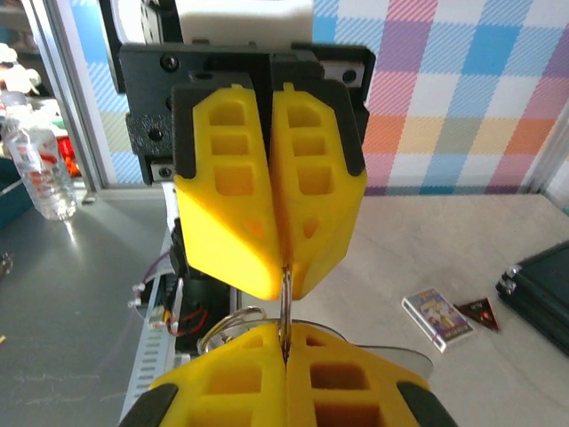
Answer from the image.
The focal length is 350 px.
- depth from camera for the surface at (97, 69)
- 61.1 cm
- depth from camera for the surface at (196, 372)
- 6.8 cm
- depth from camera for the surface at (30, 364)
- 42.7 cm
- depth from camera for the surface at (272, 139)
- 11.0 cm
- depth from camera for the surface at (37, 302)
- 50.0 cm
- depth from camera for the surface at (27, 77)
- 96.6 cm
